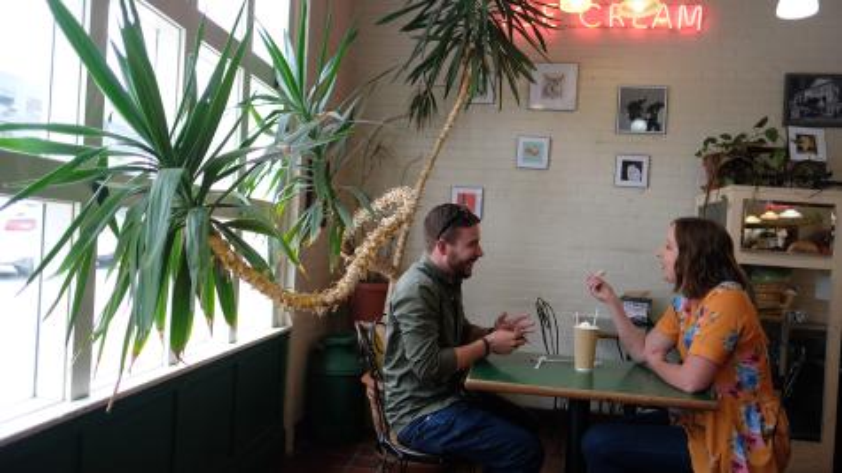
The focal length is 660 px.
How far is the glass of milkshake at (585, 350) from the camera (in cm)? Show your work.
Endpoints: (585, 321), (585, 372)
True size ≈ 17.9 cm
Apparent size = 372 - 321 = 51 px
Depth = focal length · true size / apparent size = 660 · 17.9 / 51 = 231.6 cm
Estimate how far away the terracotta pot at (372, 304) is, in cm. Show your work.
Endpoints: (370, 281), (370, 322)
True size ≈ 28.4 cm
Apparent size = 322 - 281 = 41 px
Depth = focal length · true size / apparent size = 660 · 28.4 / 41 = 457.2 cm
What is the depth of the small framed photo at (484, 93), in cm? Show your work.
Endpoints: (470, 99), (495, 99)
True size ≈ 18.0 cm
Apparent size = 495 - 470 = 25 px
Depth = focal length · true size / apparent size = 660 · 18.0 / 25 = 475.2 cm
